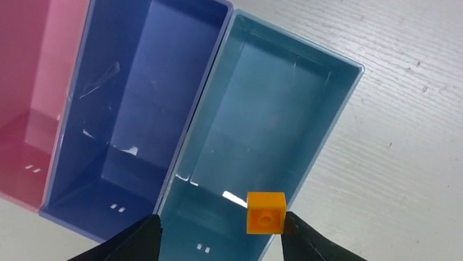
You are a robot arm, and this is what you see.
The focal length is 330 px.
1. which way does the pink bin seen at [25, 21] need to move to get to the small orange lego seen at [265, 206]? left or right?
Right
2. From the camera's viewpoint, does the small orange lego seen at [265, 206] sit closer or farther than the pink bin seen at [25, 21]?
Closer
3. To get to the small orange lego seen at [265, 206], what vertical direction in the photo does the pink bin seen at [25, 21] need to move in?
Down
